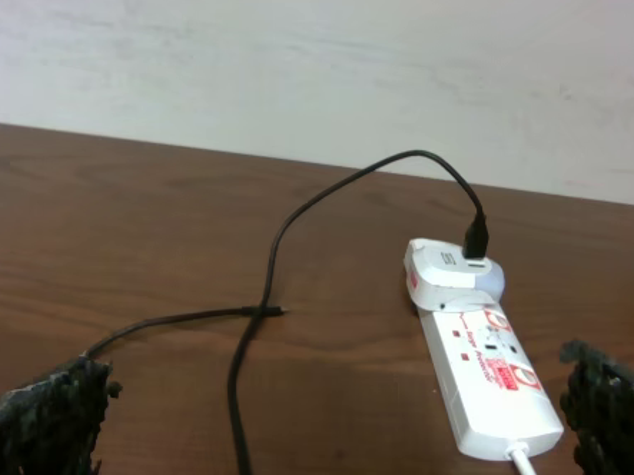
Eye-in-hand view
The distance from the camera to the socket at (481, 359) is 30 cm.
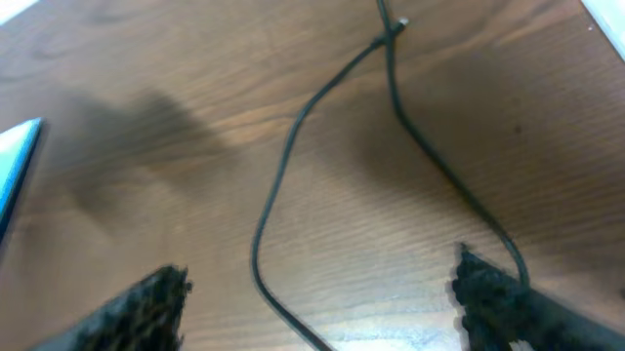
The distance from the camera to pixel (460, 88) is 23 cm.
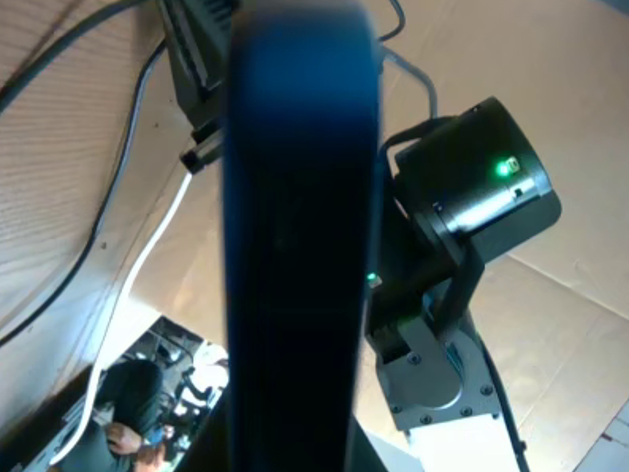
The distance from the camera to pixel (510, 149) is 23 cm.
